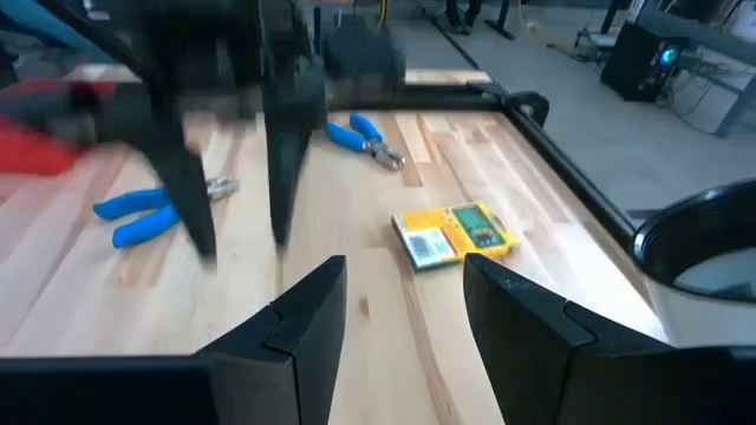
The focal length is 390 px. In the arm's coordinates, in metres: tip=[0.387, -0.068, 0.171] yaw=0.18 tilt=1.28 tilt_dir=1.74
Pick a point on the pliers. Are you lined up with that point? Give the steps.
Pliers: at (366, 142)
Where the gripper would land if lowered straight down: below the picture
Gap right in the picture ≈ -0.019 m
Gap up in the picture ≈ 0.390 m
Picture right, in the arm's axes = (cos(yaw), sin(yaw)) = (cos(0.18), sin(0.18)) = (0.984, 0.179)
Picture up, in the arm's axes = (-sin(yaw), cos(yaw)) = (-0.179, 0.984)
Move = gap right × picture right + gap up × picture up = -0.019 × (0.984, 0.179) + 0.390 × (-0.179, 0.984) = (-0.089, 0.380) m
New position = tip + move = (0.387, -0.068) + (-0.089, 0.380) = (0.298, 0.312) m
Distance to move = √((-0.089)² + 0.380²) = 0.390 m
Lined up (within 0.02 m)? 0.390 ≥ 0.02, so no
